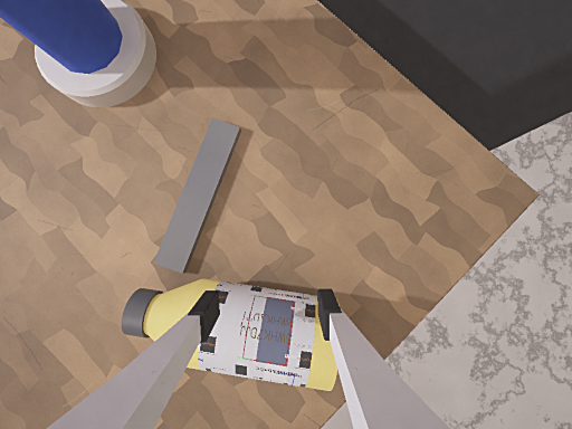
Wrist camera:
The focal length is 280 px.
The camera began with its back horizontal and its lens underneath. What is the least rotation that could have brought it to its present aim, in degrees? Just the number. 7
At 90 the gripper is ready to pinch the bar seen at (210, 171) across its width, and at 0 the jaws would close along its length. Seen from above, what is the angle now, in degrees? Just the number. 69
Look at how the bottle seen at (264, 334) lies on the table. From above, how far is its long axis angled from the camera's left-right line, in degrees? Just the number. 8
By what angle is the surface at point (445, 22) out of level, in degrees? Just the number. 90
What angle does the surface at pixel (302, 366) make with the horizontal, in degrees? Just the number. 17
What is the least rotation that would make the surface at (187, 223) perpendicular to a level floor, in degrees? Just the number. 90
